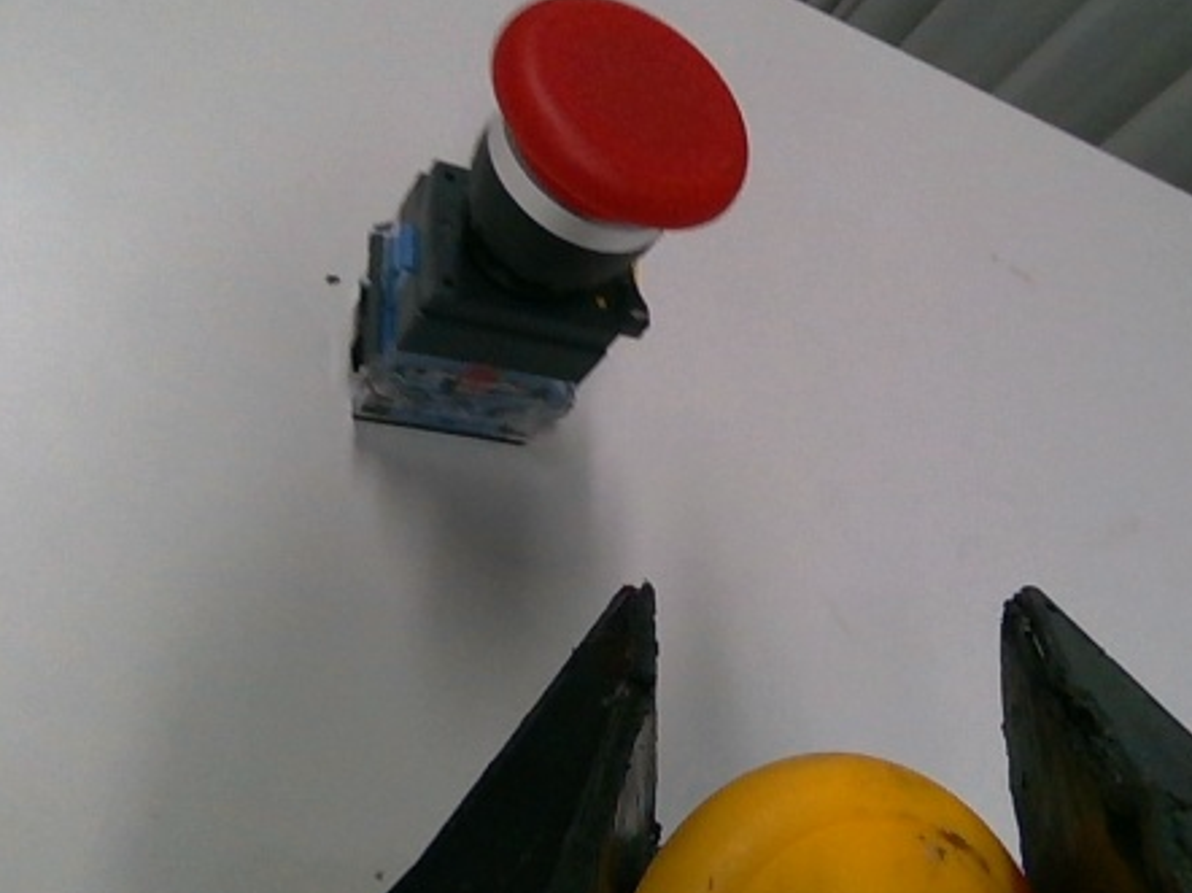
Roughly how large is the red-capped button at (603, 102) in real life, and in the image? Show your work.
Physical size ≈ 3.6 cm
Opposite edges: (517, 16), (716, 214)
Apparent size = √((716 - 517)² + (214 - 16)²) = 281 px
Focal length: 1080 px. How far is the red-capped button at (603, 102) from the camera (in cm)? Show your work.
Distance from the camera = focal length × physical size / apparent size = 1080 × 3.6 / 281 = 13.8 cm
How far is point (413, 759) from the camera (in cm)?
16.0
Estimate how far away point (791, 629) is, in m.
0.210
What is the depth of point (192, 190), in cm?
18.4
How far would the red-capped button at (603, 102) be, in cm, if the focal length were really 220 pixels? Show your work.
Distance from the camera = focal length × physical size / apparent size = 220 × 3.6 / 281 = 2.8 cm
